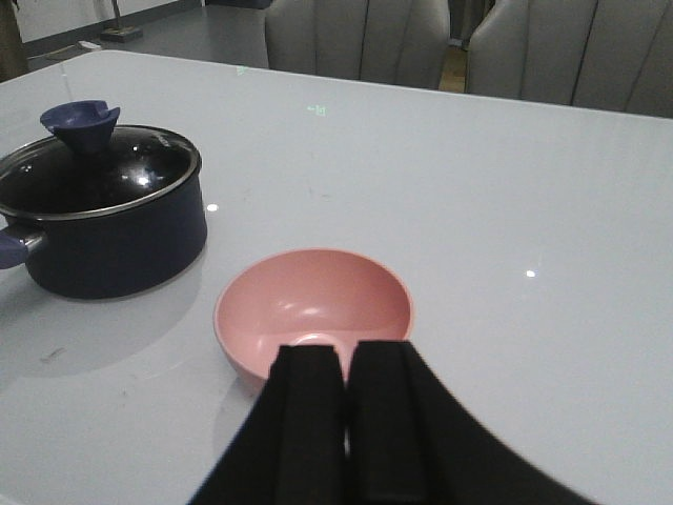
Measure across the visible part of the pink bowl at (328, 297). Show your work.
Real span ≈ 13.3 cm
Opposite edges: (216, 330), (410, 299)
Span in pixels = √((410 − 216)² + (330 − 299)²) = 196 px
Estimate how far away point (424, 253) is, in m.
0.501
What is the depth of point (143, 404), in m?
0.359
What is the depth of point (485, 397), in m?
0.361
